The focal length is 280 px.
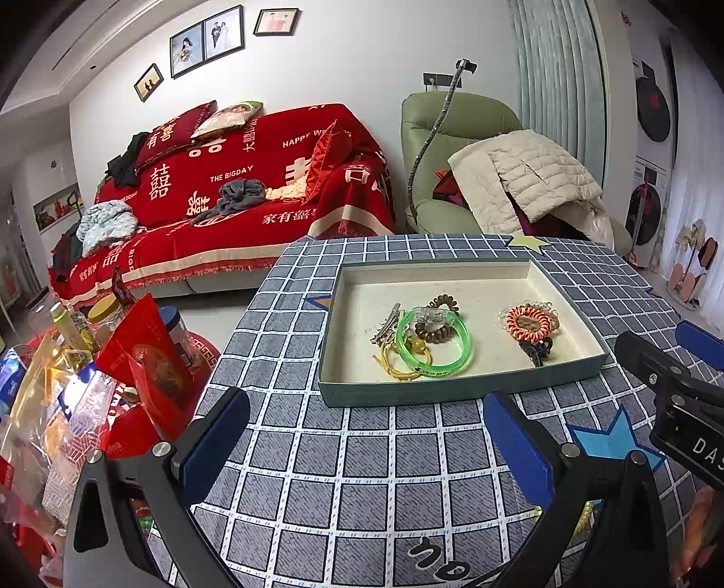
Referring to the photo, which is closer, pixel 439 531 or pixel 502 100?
pixel 439 531

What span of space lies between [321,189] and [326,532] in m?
1.161

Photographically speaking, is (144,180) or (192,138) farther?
(144,180)

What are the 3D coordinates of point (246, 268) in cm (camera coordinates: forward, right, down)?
(111.9, -51.1, -17.8)

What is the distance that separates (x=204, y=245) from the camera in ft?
3.583

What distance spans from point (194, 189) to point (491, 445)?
6.435ft

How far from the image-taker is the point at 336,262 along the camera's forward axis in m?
0.468

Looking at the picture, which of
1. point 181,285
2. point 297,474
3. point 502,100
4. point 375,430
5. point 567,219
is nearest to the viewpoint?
point 297,474

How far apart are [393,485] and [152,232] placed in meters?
1.787

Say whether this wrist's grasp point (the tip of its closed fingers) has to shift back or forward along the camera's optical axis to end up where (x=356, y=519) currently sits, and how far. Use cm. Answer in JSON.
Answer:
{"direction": "forward", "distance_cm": 2.3}

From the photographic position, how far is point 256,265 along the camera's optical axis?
1108 millimetres

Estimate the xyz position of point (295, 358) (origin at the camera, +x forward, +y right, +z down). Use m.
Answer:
(0.290, -0.075, 0.053)

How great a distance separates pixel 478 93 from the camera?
1.332m

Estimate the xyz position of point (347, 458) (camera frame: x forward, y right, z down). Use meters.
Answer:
(0.195, -0.014, 0.116)

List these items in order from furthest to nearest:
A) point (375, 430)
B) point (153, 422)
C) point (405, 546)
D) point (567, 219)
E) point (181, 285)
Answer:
point (181, 285) > point (567, 219) > point (153, 422) > point (375, 430) > point (405, 546)

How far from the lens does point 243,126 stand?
52.39 inches

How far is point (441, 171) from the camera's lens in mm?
1118

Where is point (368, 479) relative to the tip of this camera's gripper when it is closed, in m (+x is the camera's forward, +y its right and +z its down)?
(0.049, 0.002, 0.091)

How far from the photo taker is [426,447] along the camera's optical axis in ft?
0.647

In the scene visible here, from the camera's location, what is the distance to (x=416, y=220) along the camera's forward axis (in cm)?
88.8

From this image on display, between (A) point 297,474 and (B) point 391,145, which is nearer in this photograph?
(A) point 297,474

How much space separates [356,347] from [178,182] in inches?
75.40

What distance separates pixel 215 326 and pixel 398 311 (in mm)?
1188

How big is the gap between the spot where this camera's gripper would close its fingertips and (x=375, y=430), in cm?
10.6

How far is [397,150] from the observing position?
1576mm

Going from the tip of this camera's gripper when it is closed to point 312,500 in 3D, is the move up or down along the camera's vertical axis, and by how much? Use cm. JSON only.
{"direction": "down", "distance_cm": 10.3}

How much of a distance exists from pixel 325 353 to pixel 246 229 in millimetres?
1017
